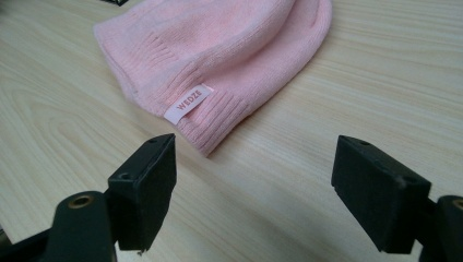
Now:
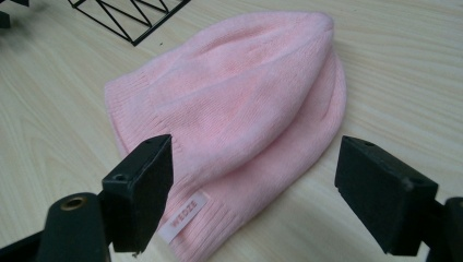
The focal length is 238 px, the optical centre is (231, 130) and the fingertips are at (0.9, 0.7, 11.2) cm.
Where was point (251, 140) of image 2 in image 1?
[250, 30]
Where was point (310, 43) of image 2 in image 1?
out of view
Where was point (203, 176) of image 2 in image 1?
[206, 64]
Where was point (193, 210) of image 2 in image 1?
[199, 97]
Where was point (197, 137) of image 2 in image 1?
[193, 50]
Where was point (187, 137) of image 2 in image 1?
[184, 51]
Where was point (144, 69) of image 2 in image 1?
[135, 9]
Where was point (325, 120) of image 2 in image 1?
[315, 25]
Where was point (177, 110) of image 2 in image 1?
[173, 25]
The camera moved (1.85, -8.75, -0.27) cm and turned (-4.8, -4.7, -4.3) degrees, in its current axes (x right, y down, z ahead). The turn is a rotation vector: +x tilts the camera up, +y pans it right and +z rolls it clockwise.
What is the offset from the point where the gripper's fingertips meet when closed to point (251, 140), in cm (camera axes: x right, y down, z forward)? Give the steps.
In image 1: (250, 30)
Lens distortion: small
With the camera's turn undone = (250, 30) rotated by (4.8, 4.7, 4.3) degrees = (280, 7)
Parallax in y = 7 - 140 = -133 px
Pixels from centre = 7 - 130 = -123 px
Depth = (focal length · move down - pixels from centre · move ahead) / parallax = (238 · (-8.75) - (-123) · (-0.27)) / (-133) = (-2082.5 - 33.21) / (-133) = -2115.71 / (-133) = 15.9 cm
Right of the camera = (x - centre x) · depth / focal length = (251 - 231) · 15.9 / 238 = 1.3 cm
Down from the camera = (y - centre y) · depth / focal length = (140 - 130) · 15.9 / 238 = 0.7 cm
From the fingertips = (right, down, depth) - fingertips = (1.3, 0.7, 15.9) - (0.9, 0.7, 11.2) = (0.4, 0.0, 4.7) cm
If I closed now, would that point be between the fingertips? no
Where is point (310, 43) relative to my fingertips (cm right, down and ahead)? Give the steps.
In image 1: out of view, so can't triangulate
Depth ≈ 17.8 cm
Right of the camera = (x - centre x) · depth / focal length = (310 - 231) · 17.8 / 238 = 5.9 cm
Down from the camera = (y - centre y) · depth / focal length = (43 - 130) · 17.8 / 238 = -6.5 cm
From the fingertips = (right, down, depth) - fingertips = (5.9, -6.5, 17.8) - (0.9, 0.7, 11.2) = (5.0, -7.2, 6.6) cm
If I closed now, would that point be between the fingertips? no
